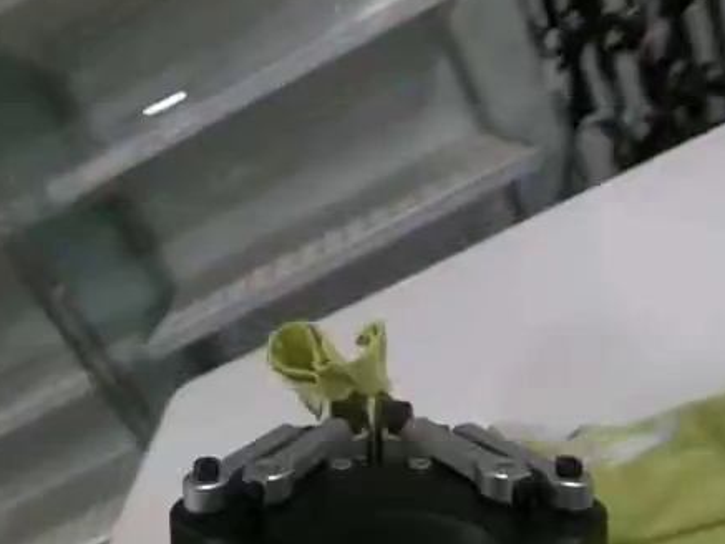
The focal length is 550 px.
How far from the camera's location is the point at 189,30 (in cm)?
129.3

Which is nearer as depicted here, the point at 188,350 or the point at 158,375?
the point at 158,375

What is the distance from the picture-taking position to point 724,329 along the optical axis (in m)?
0.359

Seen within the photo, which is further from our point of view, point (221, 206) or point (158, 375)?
point (221, 206)

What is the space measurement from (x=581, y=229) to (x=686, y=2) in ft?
2.872

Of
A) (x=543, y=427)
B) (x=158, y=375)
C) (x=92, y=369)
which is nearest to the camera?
(x=543, y=427)

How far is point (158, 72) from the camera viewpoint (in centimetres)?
131.3

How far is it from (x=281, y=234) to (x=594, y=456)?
1.153 meters

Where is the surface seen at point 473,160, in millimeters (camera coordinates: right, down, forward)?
(241, -245, 1211)

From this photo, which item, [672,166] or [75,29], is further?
[75,29]

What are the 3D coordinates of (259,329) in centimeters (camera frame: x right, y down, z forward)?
(-28.5, 15.7, 149.6)

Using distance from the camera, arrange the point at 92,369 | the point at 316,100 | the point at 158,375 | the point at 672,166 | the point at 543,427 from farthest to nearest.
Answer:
the point at 316,100
the point at 158,375
the point at 92,369
the point at 672,166
the point at 543,427

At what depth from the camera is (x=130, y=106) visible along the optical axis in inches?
52.33

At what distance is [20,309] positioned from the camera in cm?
143.8

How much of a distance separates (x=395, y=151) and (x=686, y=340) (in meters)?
1.120

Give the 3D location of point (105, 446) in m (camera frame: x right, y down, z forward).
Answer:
(-0.715, 0.486, 1.478)

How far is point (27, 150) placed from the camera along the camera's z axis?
1.069 meters

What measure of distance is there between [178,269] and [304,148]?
1.528ft

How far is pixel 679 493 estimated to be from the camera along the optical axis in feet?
0.895

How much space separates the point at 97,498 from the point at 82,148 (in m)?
0.899

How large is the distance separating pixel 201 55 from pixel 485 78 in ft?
2.269

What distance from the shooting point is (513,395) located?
15.47 inches

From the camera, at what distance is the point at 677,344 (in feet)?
1.200
